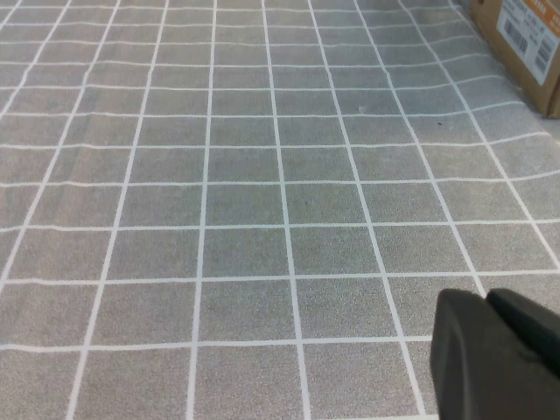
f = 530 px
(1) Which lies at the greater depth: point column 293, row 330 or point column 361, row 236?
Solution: That would be point column 361, row 236.
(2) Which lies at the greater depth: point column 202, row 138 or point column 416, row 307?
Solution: That would be point column 202, row 138.
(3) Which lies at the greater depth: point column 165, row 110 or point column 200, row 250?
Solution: That would be point column 165, row 110.
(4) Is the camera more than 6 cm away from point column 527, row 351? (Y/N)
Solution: Y
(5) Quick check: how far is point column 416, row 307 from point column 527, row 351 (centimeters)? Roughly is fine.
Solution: ~19 cm
